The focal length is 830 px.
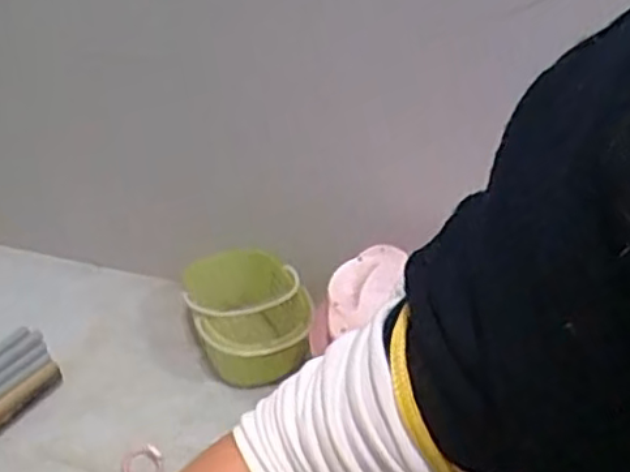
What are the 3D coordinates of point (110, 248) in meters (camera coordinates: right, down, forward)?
(-0.386, 0.023, 1.559)

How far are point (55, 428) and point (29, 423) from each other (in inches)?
1.41

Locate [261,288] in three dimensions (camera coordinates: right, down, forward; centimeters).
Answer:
(-8.3, 8.2, 128.7)

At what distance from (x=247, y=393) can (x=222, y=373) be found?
0.049 meters

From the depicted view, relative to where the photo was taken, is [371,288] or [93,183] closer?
[371,288]

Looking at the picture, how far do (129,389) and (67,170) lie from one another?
0.452 meters

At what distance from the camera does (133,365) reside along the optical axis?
1221mm

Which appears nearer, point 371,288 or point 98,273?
point 371,288

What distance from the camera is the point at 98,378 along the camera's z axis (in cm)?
118.8

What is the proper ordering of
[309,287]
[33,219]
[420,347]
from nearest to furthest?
[420,347] < [309,287] < [33,219]

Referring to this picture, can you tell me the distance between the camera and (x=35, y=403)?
3.673 ft

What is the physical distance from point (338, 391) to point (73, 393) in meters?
0.878

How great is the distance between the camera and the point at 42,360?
1.122 meters

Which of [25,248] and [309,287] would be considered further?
[25,248]

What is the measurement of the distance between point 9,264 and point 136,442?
441 mm

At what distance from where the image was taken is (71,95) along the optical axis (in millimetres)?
1431

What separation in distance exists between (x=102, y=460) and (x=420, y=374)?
33.19 inches

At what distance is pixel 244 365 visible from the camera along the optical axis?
1207mm

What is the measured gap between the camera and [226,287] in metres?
1.282

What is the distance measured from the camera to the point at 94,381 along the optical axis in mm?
1182

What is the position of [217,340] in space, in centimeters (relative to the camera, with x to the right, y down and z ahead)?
(-13.6, 14.6, 114.8)

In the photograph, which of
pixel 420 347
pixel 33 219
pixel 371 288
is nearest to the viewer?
pixel 420 347

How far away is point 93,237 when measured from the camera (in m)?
1.534
